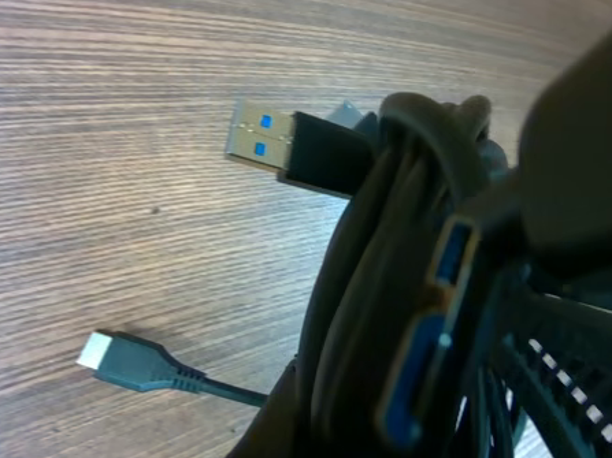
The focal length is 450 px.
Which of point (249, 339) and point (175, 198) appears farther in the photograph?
point (249, 339)

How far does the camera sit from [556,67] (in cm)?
37.5

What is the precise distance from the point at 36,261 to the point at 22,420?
64 millimetres

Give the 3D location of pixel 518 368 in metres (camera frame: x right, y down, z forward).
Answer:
(0.055, 0.036, 0.110)

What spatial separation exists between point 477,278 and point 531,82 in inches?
14.13

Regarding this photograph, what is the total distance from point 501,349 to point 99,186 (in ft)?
0.56

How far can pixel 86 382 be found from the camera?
19.8cm

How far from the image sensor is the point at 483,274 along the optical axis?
2.56 inches

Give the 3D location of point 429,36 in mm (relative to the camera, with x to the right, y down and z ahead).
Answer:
(83, -130, 292)

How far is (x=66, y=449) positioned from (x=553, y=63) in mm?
437

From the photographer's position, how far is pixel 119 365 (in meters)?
0.19

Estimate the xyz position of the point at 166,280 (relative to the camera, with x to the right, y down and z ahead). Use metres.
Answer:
(-0.064, 0.024, 0.212)

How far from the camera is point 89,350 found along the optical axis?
19.7 cm

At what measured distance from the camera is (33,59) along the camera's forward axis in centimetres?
18.2

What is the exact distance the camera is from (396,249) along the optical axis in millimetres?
75

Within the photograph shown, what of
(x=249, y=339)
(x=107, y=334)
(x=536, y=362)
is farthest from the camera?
(x=249, y=339)

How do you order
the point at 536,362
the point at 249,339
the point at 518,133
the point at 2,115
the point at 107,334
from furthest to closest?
the point at 518,133
the point at 249,339
the point at 107,334
the point at 2,115
the point at 536,362

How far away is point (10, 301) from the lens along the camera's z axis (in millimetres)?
182

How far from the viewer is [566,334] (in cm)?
10.0

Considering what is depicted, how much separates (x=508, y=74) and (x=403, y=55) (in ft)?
0.38

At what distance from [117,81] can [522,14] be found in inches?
12.52

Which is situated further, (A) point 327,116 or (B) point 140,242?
(A) point 327,116

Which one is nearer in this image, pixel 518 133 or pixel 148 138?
pixel 148 138
